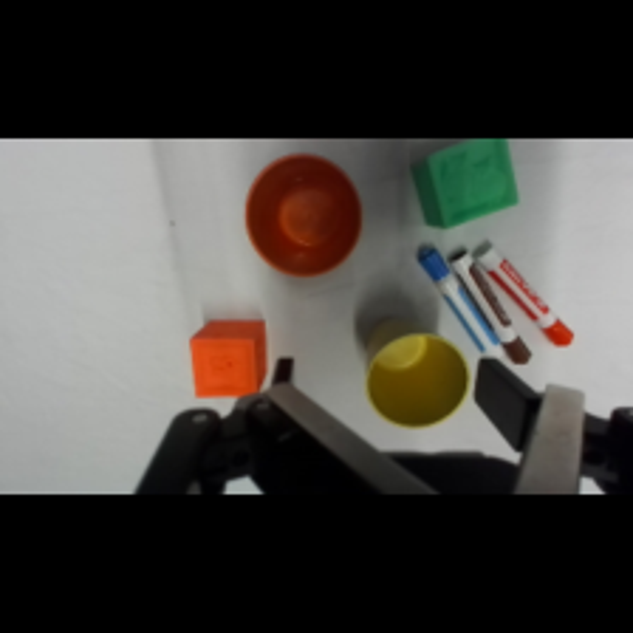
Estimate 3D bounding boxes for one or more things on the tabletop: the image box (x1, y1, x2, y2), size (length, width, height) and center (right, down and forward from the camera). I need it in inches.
green cube: [413, 138, 520, 229]; [2.5, 2.2, 2.0]; [4.5, -4.2, 10.8] in
orange cube: [189, 322, 266, 398]; [2.4, 2.3, 2.0]; [-3.0, 1.4, 12.6] in
orange bowl: [246, 155, 362, 277]; [3.2, 3.1, 2.8]; [-0.3, -3.1, 10.9] in
yellow cup: [367, 319, 472, 430]; [3.3, 3.0, 3.0]; [3.3, 1.7, 11.9] in

